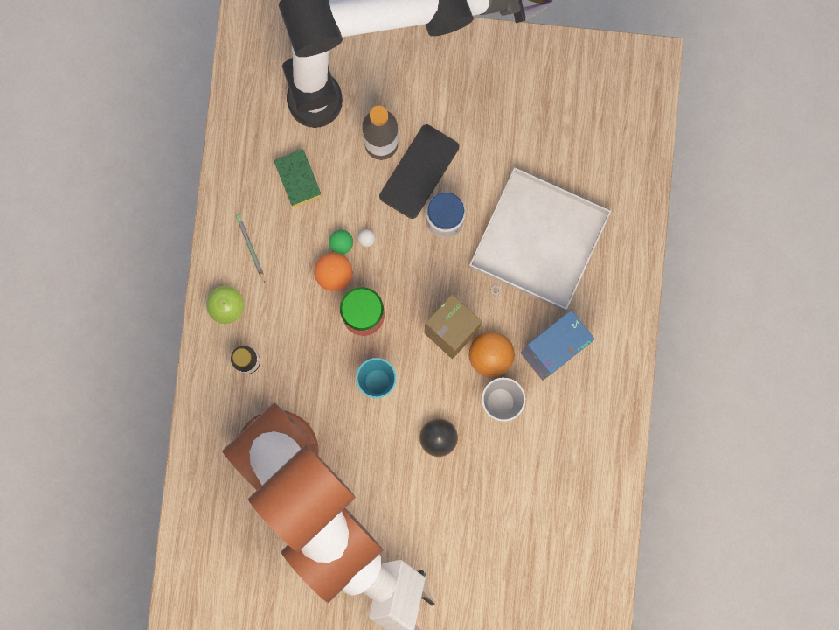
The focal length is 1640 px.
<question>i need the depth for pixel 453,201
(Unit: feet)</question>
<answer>9.1</answer>
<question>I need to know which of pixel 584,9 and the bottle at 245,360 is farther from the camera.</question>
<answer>pixel 584,9</answer>
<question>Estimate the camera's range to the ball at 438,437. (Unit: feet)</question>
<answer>9.1</answer>
